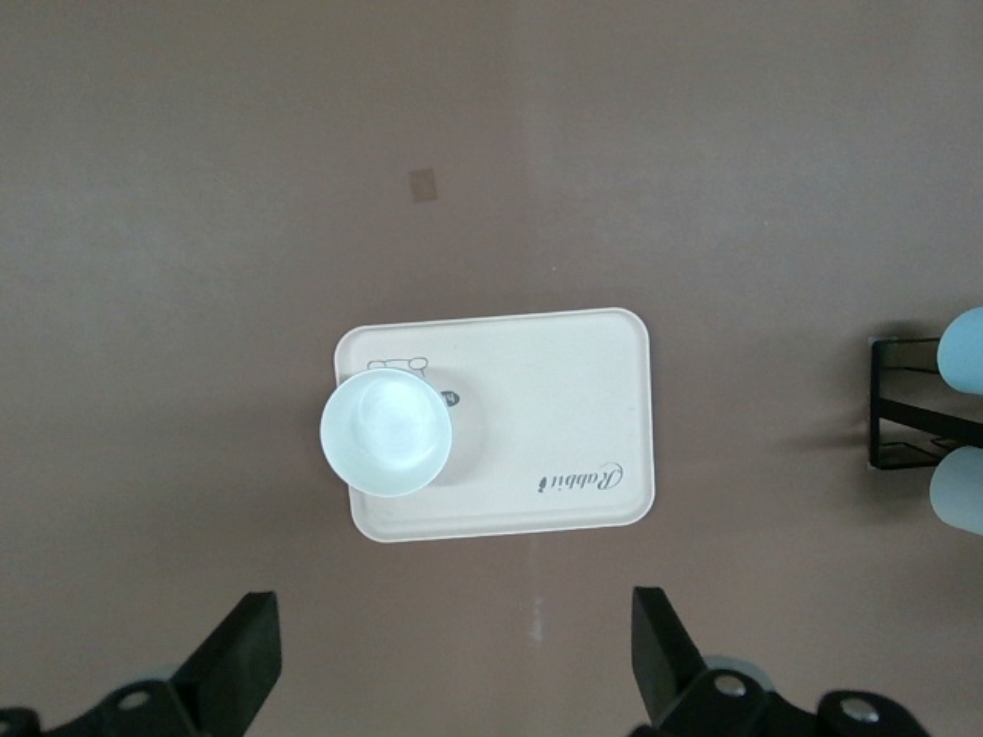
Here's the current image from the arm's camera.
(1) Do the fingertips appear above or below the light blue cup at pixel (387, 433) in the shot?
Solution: below
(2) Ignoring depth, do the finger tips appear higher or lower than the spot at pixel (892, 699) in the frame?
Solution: higher
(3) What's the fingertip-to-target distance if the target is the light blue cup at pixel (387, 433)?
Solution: 427mm
